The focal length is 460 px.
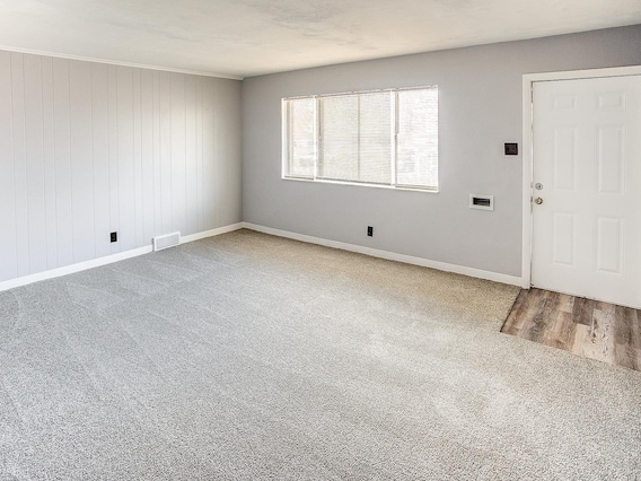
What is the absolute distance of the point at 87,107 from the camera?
5202 millimetres

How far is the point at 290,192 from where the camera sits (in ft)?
21.8

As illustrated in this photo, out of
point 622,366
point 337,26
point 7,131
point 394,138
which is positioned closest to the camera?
point 622,366

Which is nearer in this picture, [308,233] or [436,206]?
[436,206]

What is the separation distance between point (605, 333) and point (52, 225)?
17.7 feet

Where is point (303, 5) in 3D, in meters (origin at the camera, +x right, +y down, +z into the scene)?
(-0.12, -1.57, 3.09)

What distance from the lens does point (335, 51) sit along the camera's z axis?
4811mm

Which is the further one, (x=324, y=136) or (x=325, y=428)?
(x=324, y=136)

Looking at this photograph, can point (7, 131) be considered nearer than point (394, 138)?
Yes

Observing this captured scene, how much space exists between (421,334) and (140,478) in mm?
2200

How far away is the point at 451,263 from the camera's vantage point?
513 cm

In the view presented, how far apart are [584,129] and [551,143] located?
294 millimetres

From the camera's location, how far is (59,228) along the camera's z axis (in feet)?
16.7

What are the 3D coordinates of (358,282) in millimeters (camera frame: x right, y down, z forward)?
(395, 441, 4801)

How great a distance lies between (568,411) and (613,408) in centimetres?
27

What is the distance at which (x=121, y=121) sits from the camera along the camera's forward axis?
5.56 m

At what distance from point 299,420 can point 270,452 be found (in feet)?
0.95

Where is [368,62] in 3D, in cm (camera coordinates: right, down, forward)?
(57, -211, 547)

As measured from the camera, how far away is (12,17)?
10.9 ft

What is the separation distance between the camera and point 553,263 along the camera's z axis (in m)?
4.44

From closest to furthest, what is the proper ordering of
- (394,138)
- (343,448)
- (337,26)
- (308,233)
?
(343,448), (337,26), (394,138), (308,233)

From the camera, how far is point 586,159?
411 centimetres

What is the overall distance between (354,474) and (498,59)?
4027 millimetres
